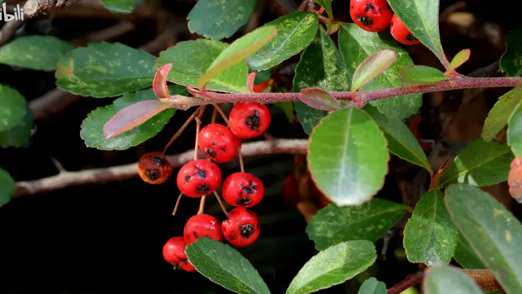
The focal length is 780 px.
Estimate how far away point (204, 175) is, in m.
0.116
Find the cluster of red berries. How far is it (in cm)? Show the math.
Position in the image: (210, 181)
Endpoints: (184, 270), (242, 102)
Span in the image = sqrt((242 - 184)^2 + (270 - 102)^2) = 178 px
Physical span: about 2.7 cm
Depth = focal length * physical span / span in the image = 780 * 2.7 / 178 = 11.8 cm
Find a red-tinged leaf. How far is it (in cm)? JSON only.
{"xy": [132, 117], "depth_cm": 9.9}
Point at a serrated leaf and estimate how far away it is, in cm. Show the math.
Position in the image: (319, 75)
Endpoints: (305, 132), (328, 37)
Span in the image = sqrt((328 - 305)^2 + (132 - 37)^2) = 98 px
Physical span: about 1.5 cm
Depth = focal length * physical span / span in the image = 780 * 1.5 / 98 = 11.9 cm
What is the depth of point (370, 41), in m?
0.113
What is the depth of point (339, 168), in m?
0.085
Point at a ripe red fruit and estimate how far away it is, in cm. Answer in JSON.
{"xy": [199, 178], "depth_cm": 11.6}
